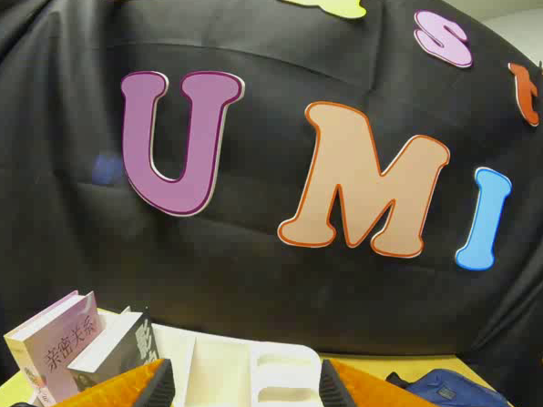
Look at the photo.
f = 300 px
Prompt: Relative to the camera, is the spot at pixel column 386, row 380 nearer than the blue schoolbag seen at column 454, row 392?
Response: no

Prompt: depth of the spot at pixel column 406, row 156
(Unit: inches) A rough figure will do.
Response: ~21 inches

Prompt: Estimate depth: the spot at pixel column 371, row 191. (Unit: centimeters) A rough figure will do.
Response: ~54 centimeters

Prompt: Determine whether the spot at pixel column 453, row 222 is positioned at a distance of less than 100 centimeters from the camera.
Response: yes

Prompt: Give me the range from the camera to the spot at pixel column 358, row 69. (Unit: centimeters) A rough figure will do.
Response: ~52 centimeters

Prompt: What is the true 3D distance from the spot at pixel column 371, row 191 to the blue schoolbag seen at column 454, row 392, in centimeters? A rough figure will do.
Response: ~50 centimeters

